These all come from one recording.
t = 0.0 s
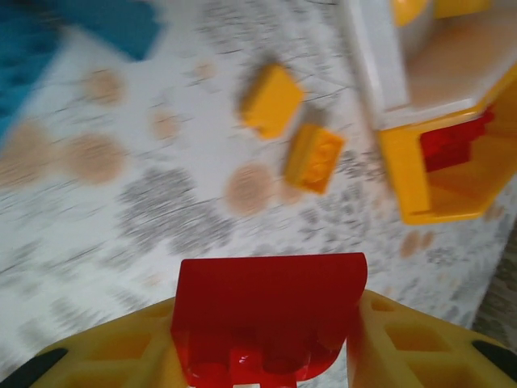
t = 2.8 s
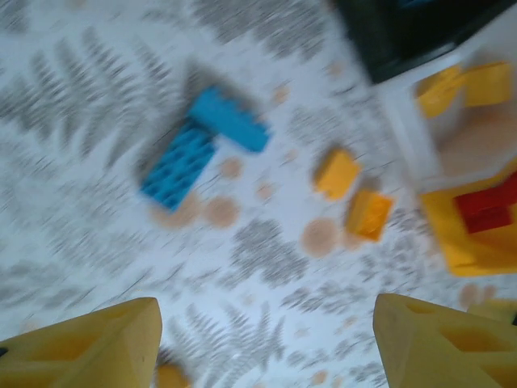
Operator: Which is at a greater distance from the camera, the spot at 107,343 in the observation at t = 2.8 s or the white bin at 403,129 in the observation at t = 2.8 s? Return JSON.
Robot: {"value": "white bin at 403,129 in the observation at t = 2.8 s"}
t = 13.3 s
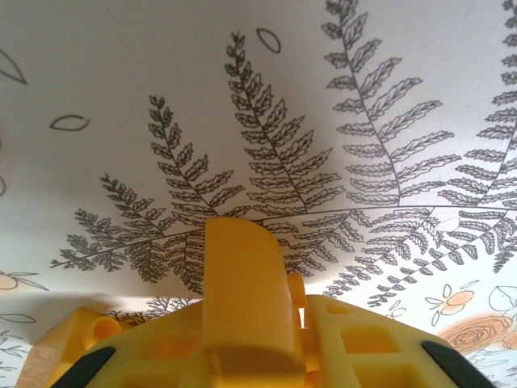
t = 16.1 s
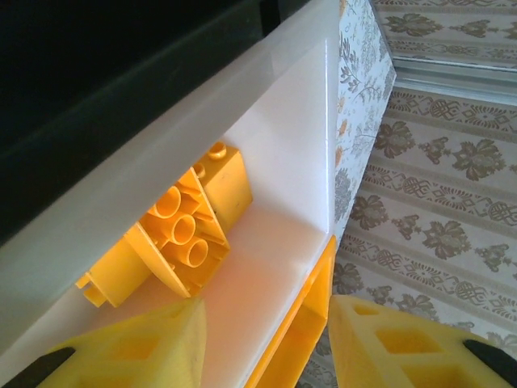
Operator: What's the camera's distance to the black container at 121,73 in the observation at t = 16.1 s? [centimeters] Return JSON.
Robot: {"value_cm": 4.5}
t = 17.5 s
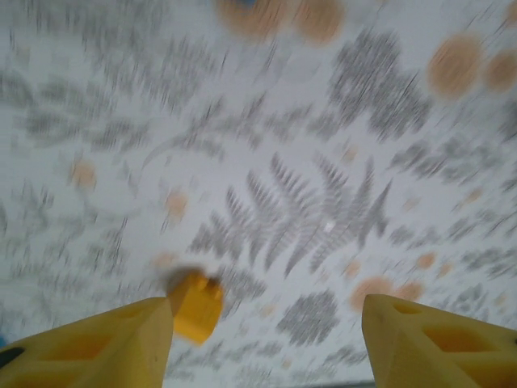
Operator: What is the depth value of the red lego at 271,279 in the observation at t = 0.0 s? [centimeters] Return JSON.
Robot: {"value_cm": 8.0}
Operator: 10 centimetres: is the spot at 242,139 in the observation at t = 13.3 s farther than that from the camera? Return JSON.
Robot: {"value": false}
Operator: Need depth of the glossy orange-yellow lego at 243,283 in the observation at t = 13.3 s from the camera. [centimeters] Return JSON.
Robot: {"value_cm": 6.9}
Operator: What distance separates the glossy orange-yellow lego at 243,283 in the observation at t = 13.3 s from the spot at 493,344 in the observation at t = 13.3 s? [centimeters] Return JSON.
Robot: {"value_cm": 16.0}
